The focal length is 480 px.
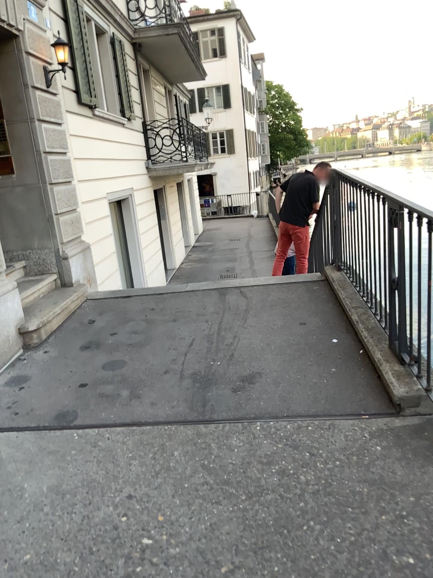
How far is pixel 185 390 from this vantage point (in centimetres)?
314

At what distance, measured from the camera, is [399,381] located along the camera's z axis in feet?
9.10

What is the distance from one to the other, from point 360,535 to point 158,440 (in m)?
1.18

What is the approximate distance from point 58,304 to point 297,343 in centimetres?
238

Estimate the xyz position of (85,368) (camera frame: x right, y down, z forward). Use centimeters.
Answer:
(-98, 60, 358)

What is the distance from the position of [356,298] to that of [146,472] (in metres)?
2.30

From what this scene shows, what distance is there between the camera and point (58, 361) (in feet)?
12.3

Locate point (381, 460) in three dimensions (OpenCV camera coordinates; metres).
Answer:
(0.79, 0.83, 2.31)

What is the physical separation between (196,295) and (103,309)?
3.12 ft

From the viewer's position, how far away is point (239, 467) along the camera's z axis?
234cm

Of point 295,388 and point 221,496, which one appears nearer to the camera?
point 221,496

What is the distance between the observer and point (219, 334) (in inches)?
155

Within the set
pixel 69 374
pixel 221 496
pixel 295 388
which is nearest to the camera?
pixel 221 496

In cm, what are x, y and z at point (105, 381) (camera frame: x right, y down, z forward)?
(-78, 66, 335)

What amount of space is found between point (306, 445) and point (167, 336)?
1.80 metres

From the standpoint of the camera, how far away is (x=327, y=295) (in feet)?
15.2

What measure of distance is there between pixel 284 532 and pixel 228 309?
2.67m

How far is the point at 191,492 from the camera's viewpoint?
2.20 meters

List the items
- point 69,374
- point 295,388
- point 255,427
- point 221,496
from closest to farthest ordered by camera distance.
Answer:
point 221,496 → point 255,427 → point 295,388 → point 69,374

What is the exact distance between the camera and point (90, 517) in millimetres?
2094

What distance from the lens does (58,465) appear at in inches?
97.7

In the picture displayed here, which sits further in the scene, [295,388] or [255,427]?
[295,388]
